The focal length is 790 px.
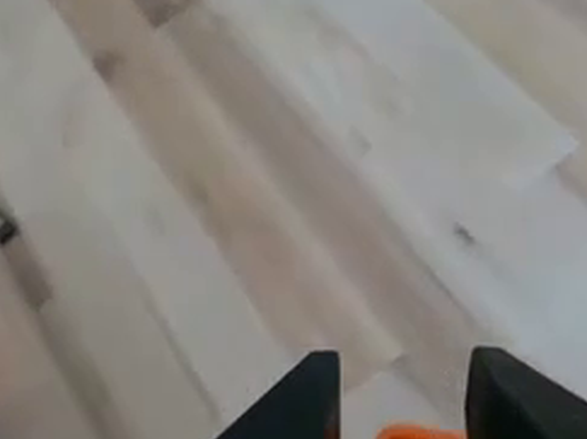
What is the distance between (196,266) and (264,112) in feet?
0.32

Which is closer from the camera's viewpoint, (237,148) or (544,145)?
(544,145)

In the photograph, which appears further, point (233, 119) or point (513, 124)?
point (233, 119)

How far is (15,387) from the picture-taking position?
0.39 meters

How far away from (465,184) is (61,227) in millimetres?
230

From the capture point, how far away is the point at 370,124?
0.42 m

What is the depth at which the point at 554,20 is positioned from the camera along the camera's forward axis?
41.7 centimetres

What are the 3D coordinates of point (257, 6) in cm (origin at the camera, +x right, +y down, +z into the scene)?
(-2.1, -13.0, 48.7)

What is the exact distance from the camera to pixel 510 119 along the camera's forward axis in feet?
1.31

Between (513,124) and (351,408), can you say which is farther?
(513,124)

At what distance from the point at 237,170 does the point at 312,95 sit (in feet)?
0.20

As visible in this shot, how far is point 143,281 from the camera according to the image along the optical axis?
0.43m

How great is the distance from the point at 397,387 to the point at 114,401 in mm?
146

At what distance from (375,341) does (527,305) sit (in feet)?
0.24

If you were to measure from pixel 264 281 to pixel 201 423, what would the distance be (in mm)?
77

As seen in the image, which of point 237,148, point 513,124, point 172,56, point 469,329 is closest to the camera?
point 469,329

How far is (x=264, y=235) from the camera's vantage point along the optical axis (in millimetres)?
416

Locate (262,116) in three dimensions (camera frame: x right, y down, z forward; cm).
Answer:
(-1.7, -5.8, 45.0)

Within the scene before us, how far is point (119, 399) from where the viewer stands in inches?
15.85

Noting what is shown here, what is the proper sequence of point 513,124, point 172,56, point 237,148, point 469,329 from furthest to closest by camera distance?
1. point 172,56
2. point 237,148
3. point 513,124
4. point 469,329

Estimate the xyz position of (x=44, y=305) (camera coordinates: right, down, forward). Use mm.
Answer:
(-137, 48, 442)

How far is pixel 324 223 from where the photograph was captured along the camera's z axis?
1.340 ft

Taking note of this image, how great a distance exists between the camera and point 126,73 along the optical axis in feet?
1.63
